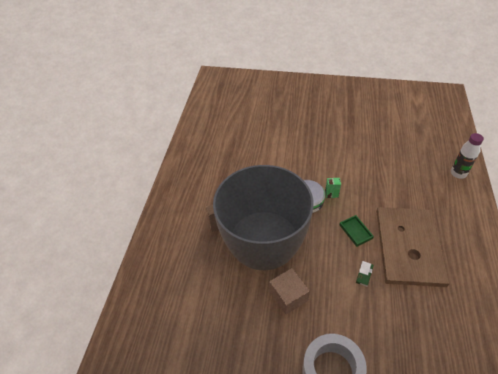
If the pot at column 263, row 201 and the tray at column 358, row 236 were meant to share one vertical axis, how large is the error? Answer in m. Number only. 0.218
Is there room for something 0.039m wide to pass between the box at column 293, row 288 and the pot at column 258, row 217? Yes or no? no
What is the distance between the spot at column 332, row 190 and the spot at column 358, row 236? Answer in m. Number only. 0.132
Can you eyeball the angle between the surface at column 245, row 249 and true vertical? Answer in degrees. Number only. 4
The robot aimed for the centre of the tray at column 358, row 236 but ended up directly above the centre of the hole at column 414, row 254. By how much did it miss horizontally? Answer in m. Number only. 0.137
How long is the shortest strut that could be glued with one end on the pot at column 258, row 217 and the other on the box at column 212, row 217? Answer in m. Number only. 0.013
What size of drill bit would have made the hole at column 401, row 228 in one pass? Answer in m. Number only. 0.017
